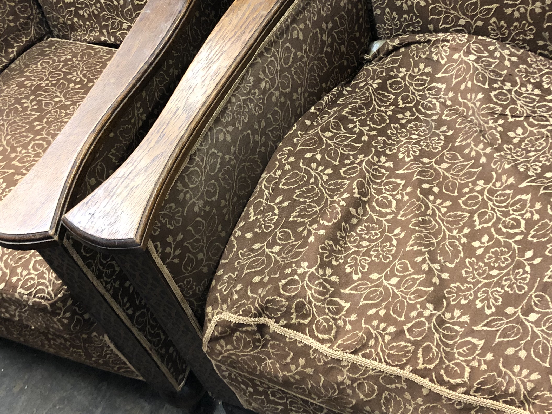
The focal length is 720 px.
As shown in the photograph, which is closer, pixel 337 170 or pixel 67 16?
pixel 337 170

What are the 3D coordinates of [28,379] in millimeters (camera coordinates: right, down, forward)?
(-531, 365, 1598)

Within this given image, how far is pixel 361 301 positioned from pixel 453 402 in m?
0.17

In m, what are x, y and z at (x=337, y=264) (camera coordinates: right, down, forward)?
(0.09, 0.08, 1.04)

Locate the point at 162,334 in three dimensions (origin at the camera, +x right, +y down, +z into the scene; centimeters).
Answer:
(-20, 22, 129)

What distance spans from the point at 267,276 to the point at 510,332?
1.11 ft

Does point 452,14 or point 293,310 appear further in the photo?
point 452,14

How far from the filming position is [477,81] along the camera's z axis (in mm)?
1164

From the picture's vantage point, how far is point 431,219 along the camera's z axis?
1048 millimetres

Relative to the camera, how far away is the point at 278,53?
44.3 inches

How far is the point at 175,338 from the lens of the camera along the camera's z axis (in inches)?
46.1

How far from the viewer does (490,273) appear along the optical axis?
970 millimetres

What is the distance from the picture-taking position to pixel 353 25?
1.28m

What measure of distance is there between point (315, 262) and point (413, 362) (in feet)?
0.64

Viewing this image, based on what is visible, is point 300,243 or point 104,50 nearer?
point 300,243

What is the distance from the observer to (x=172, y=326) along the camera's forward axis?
114 cm

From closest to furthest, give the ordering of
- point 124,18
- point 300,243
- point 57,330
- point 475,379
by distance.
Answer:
point 475,379, point 300,243, point 57,330, point 124,18

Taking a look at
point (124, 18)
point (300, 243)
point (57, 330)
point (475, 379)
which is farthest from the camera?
point (124, 18)

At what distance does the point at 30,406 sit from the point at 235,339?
0.71m

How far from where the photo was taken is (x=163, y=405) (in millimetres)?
1493

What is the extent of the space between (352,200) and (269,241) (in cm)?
14

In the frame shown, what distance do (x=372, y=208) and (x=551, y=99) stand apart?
34 cm

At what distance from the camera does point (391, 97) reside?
122cm
